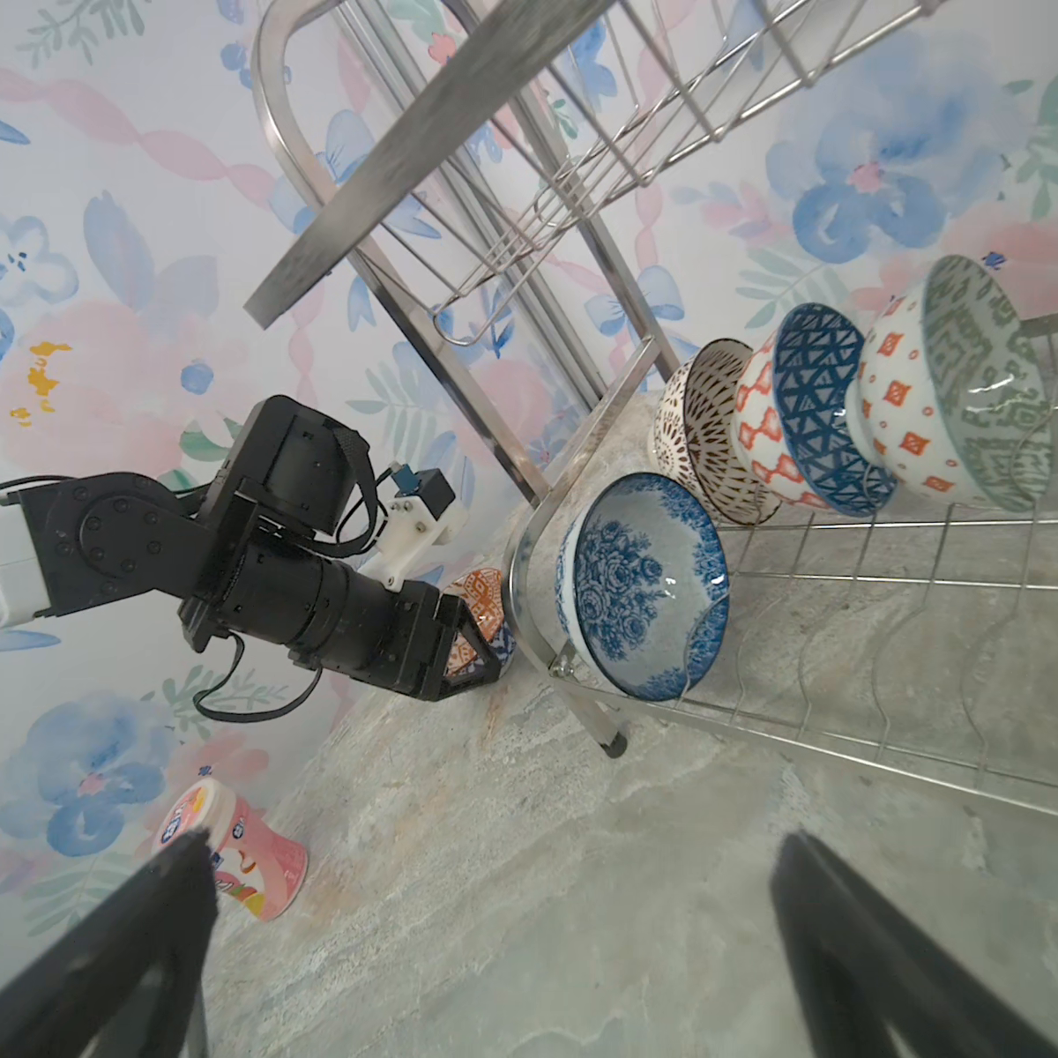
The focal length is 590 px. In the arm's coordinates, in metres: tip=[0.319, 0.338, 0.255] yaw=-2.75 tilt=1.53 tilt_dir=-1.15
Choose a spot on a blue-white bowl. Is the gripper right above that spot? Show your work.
Blue-white bowl: pixel (642, 587)
Where the gripper would land: below the picture
Error right in the picture ~ 0.008 m
Error up in the picture ~ 0.255 m
Picture right, in the arm's axes = (cos(yaw), sin(yaw)) = (cos(-2.75), sin(-2.75)) = (-0.924, -0.382)
Picture up, in the arm's axes = (-sin(yaw), cos(yaw)) = (0.382, -0.924)
Move = error right * picture right + error up * picture up = 0.008 * (-0.924, -0.382) + 0.255 * (0.382, -0.924) = (0.090, -0.239) m
Goal = tip + move = (0.319, 0.338) + (0.090, -0.239) = (0.409, 0.099) m
Length of the move = sqrt(0.090**2 + (-0.239)**2) = 0.255 m
Lined up (within 0.02 m)? 0.255 >= 0.02, so no
